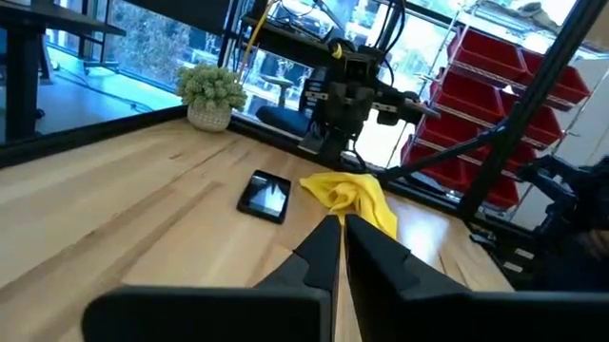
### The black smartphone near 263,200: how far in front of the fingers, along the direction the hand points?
The axial distance from the jaws to the black smartphone near 263,200 is 0.372 m.

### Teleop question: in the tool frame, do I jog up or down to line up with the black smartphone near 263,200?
In the gripper's frame, pointing straight at the black smartphone near 263,200 requires the gripper to move down.

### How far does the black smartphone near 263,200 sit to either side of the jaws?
For the fingers to line up with the black smartphone near 263,200, the hand should shift 0.085 m to the left.

